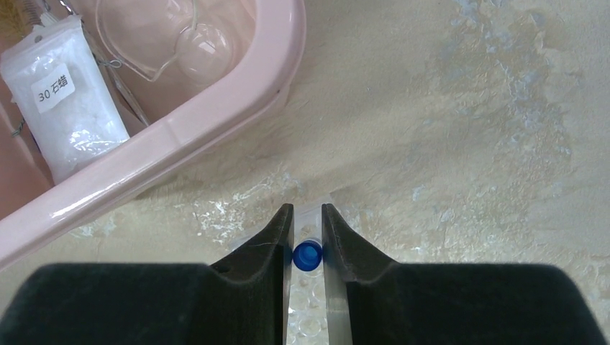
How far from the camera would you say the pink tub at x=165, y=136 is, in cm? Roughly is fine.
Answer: 9 cm
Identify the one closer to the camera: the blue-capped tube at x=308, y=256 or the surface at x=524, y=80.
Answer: the blue-capped tube at x=308, y=256
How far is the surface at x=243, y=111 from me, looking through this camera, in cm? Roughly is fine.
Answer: 9 cm
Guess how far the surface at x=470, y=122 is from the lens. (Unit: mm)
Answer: 223 mm
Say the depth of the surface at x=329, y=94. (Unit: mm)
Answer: 230 mm
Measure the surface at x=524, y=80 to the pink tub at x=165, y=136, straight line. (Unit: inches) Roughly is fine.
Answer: 9 in
